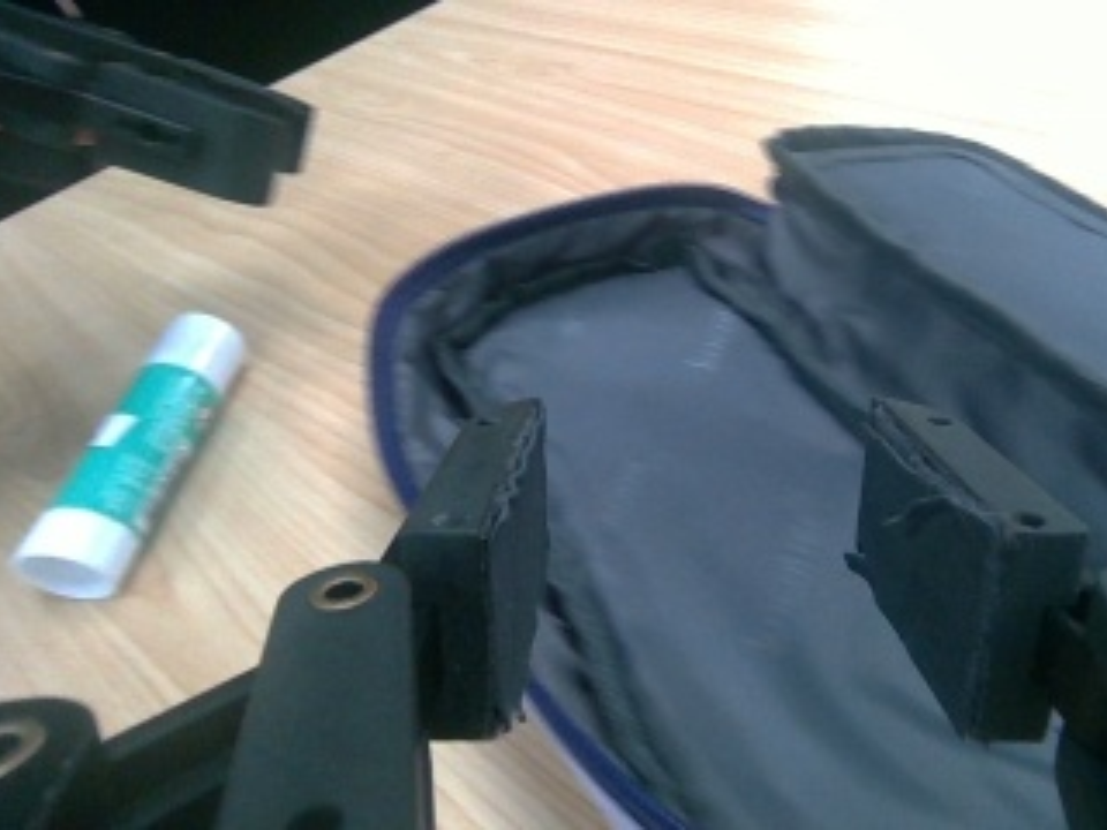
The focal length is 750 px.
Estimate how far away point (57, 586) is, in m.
0.203
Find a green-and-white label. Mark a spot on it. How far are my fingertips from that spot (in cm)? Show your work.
Where the fingertips would meet: at (701, 458), depth ≈ 11.2 cm
Green-and-white label: at (140, 447), depth ≈ 22.0 cm
Ahead = object depth − fingertip depth = 22.0 − 11.2 = 10.8 cm
Right of the fingertips ≈ -15.6 cm
Down from the fingertips ≈ 0.3 cm
Straight-line distance = √(ahead² + right² + down²) = √(10.8² + (-15.6)² + 0.3²) = 19.0 cm
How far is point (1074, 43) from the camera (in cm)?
35.7
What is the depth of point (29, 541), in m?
0.197
